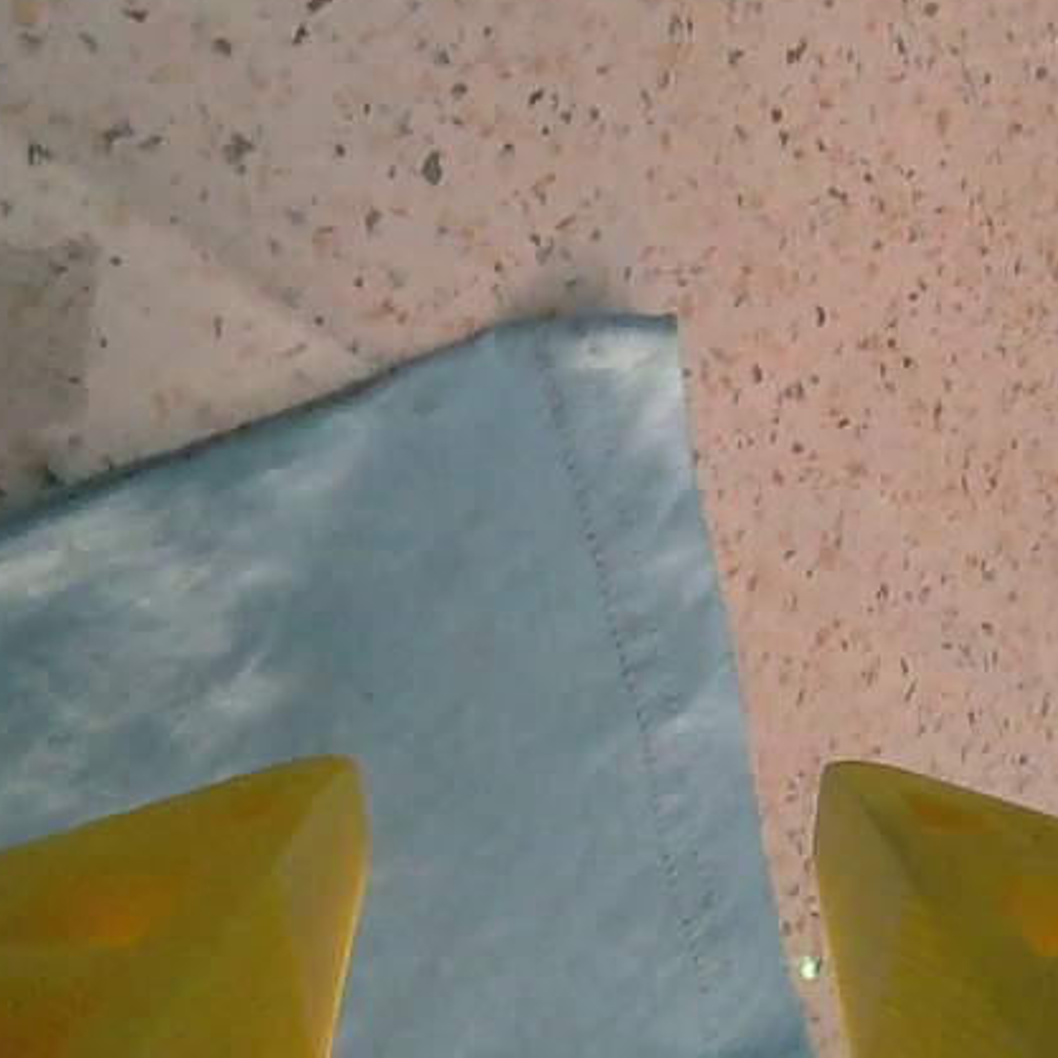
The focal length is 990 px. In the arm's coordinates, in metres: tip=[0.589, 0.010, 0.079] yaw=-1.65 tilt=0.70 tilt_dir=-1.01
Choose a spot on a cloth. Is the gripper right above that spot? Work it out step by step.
Cloth: pixel (442, 574)
Spot straight below the gripper: (358, 653)
Gap right in the image ≈ 0.013 m
Gap up in the image ≈ 0.010 m
Image right, in the arm's axes = (cos(yaw), sin(yaw)) = (cos(-1.65), sin(-1.65)) = (-0.079, -0.997)
Image up, in the arm's axes = (-sin(yaw), cos(yaw)) = (0.997, -0.079)
Move = gap right × image right + gap up × image up = 0.013 × (-0.079, -0.997) + 0.010 × (0.997, -0.079) = (0.009, -0.014) m
New position = tip + move = (0.589, 0.010) + (0.009, -0.014) = (0.598, -0.004) m
Distance to move = √(0.009² + (-0.014)²) = 0.017 m
Lined up (within 0.02 m)? 0.017 < 0.02, so yes
